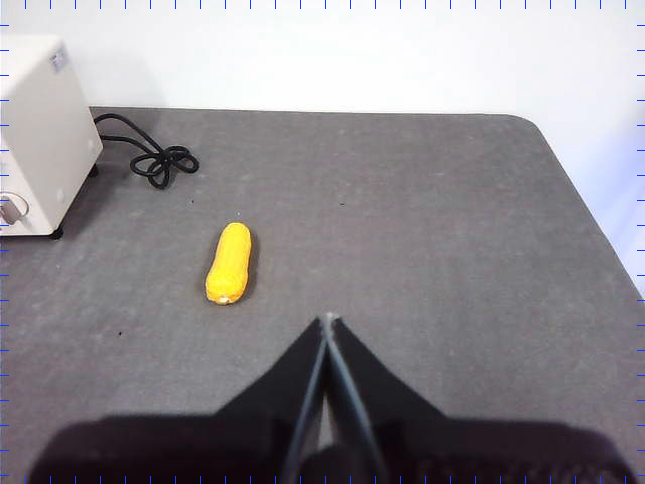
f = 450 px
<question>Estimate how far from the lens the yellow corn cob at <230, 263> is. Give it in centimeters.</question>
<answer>53.5</answer>
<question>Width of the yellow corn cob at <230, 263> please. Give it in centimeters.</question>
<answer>4.4</answer>
